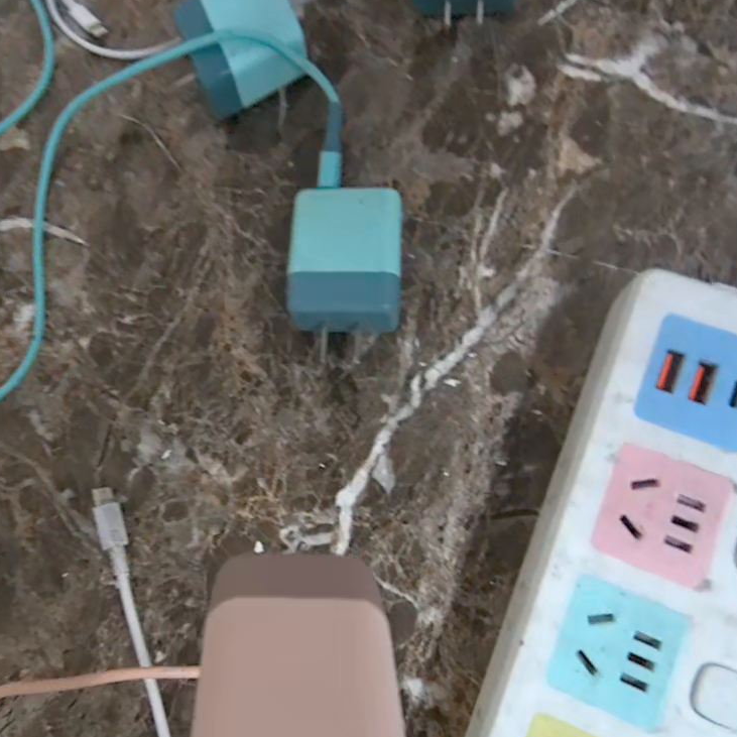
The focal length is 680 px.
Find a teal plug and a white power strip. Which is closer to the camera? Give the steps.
Teal plug: pixel (344, 255), depth: about 24.6 cm
White power strip: pixel (659, 620), depth: about 20.7 cm
Comparison: 20.7 < 24.6
Closer to the camera: white power strip
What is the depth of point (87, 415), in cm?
28.3
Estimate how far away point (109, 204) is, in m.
0.30
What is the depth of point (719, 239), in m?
0.25
